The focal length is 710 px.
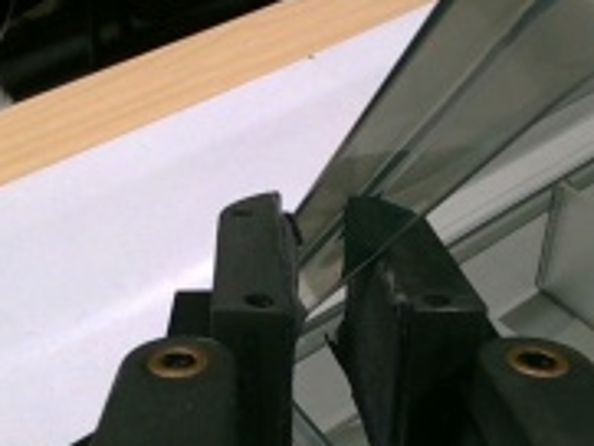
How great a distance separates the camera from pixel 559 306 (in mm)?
214

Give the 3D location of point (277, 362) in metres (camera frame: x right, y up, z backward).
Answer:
(-0.002, -0.016, -0.081)

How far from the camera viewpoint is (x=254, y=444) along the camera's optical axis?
0.083m

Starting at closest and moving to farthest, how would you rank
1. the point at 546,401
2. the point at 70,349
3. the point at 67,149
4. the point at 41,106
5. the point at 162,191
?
the point at 546,401 < the point at 70,349 < the point at 162,191 < the point at 67,149 < the point at 41,106

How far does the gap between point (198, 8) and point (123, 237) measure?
870mm

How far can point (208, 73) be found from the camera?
0.382 meters

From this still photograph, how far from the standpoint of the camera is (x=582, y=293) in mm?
204

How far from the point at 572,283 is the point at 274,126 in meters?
0.143

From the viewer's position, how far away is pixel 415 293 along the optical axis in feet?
0.268

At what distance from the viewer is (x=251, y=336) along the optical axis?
8.0 centimetres

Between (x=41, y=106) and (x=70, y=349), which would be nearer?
(x=70, y=349)

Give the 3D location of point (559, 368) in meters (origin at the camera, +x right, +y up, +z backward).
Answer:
(0.026, -0.015, -0.072)

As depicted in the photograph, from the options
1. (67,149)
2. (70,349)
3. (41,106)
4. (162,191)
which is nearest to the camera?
(70,349)

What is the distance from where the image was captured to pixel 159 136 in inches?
11.99

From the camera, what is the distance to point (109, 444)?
60 mm

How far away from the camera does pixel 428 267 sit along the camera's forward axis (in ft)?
0.290

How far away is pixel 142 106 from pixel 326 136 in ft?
0.387

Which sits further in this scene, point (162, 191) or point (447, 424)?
point (162, 191)

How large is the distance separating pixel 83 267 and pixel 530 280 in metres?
0.149

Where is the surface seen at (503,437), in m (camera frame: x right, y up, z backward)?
(0.019, -0.020, -0.066)

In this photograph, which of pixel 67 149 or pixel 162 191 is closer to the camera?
pixel 162 191
